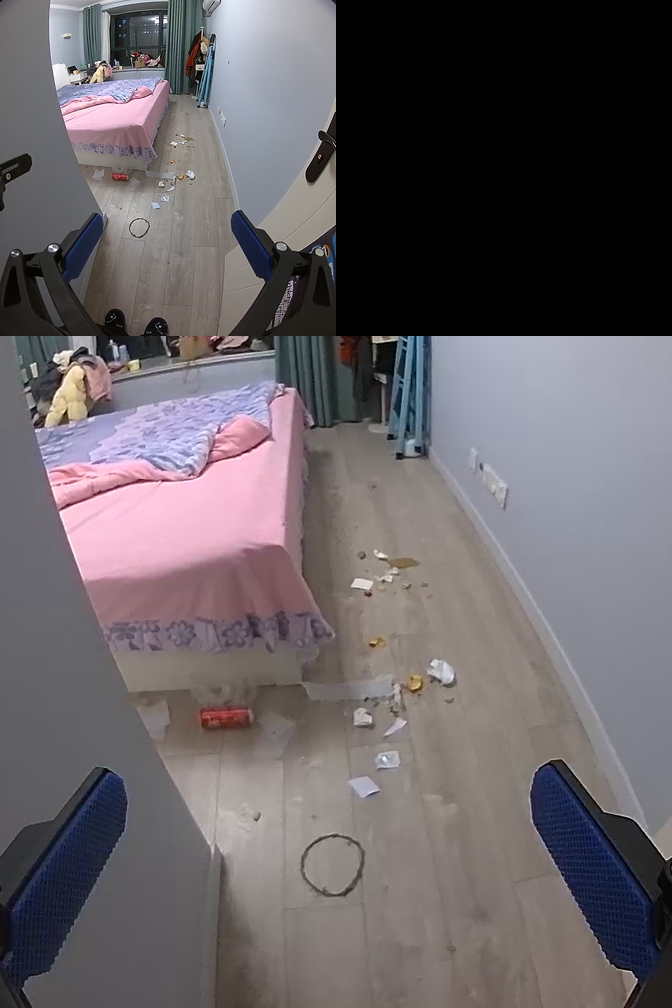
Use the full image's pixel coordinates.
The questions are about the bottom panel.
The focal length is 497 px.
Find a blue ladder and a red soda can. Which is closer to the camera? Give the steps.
Blue ladder: at (411, 356), depth ≈ 238.4 cm
Red soda can: at (227, 717), depth ≈ 129.1 cm
Compare the depths: 129.1 < 238.4
Closer: red soda can
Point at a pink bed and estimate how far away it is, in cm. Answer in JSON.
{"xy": [179, 533], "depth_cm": 120.3}
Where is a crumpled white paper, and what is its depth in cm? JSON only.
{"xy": [441, 672], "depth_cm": 142.3}
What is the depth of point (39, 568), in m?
0.439
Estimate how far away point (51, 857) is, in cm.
7.5
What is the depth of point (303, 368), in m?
3.018
